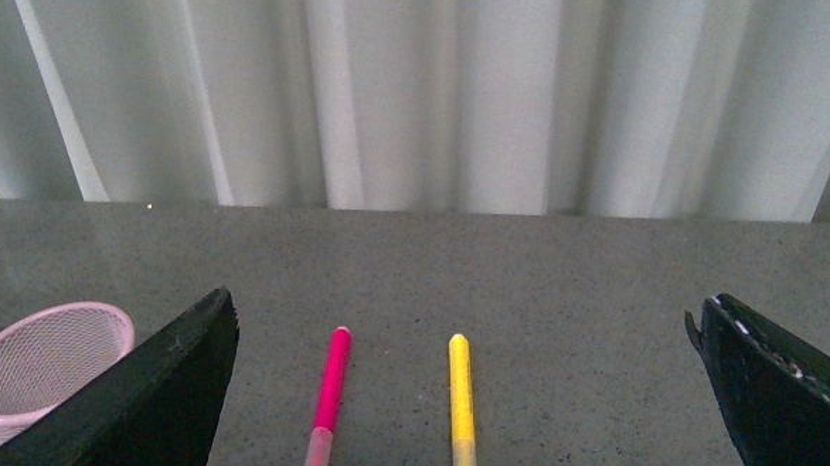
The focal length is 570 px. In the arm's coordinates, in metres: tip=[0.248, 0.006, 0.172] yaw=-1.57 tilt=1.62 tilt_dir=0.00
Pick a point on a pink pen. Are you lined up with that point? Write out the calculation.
Pink pen: pixel (337, 359)
Spot straight below the gripper: below the picture
Error right in the picture ≈ -0.074 m
Error up in the picture ≈ 0.253 m
Picture right, in the arm's axes = (cos(yaw), sin(yaw)) = (cos(-1.57), sin(-1.57)) = (0.001, -1.000)
Picture up, in the arm's axes = (-sin(yaw), cos(yaw)) = (1.000, 0.001)
Move = error right × picture right + error up × picture up = -0.074 × (0.001, -1.000) + 0.253 × (1.000, 0.001) = (0.253, 0.074) m
Target = tip + move = (0.248, 0.006) + (0.253, 0.074) = (0.501, 0.080) m
Length of the move = √(0.253² + 0.074²) = 0.264 m
Lined up (within 0.02 m)? 0.264 ≥ 0.02, so no
